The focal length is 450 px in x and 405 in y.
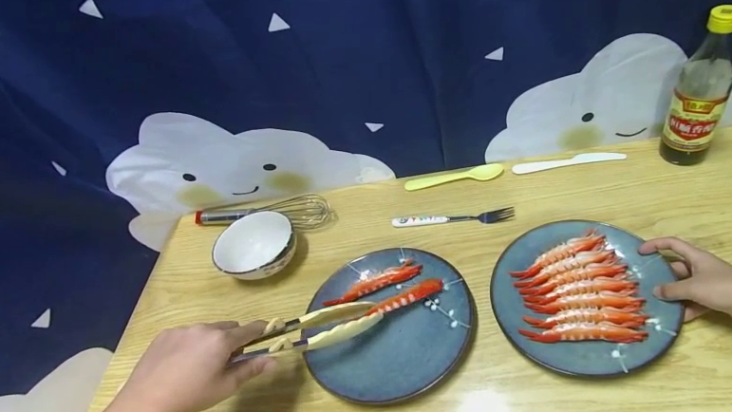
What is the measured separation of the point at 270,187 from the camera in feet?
2.521

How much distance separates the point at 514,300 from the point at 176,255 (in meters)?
0.533

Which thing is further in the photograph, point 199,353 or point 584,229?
point 584,229

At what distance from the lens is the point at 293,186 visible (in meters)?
0.765

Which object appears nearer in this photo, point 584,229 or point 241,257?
point 584,229

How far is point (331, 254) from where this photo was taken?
0.694m

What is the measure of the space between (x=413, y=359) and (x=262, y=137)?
389mm

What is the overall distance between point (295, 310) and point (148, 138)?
0.336 meters

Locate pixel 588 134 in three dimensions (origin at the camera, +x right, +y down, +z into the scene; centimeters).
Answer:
(33.0, -11.8, 63.1)

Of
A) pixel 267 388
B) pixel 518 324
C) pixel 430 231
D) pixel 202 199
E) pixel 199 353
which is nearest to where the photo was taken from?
pixel 199 353

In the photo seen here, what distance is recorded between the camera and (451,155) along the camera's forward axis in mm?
681

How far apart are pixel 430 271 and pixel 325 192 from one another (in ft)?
0.860

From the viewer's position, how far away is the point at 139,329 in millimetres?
699

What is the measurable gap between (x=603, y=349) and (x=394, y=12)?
466 mm

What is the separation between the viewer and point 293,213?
2.357ft

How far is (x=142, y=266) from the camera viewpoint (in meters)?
0.753

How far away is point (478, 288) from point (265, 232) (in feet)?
0.981

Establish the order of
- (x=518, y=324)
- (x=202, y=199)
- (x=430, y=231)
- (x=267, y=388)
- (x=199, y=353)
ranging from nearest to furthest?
(x=199, y=353)
(x=518, y=324)
(x=267, y=388)
(x=430, y=231)
(x=202, y=199)

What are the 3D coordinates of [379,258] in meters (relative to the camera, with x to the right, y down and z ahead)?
(0.019, 0.078, 0.621)

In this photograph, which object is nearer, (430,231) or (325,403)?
(325,403)

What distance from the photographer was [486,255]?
23.45 inches

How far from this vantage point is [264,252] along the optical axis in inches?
25.37

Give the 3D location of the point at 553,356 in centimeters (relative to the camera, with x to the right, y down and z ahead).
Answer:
(20.1, 18.1, 47.8)
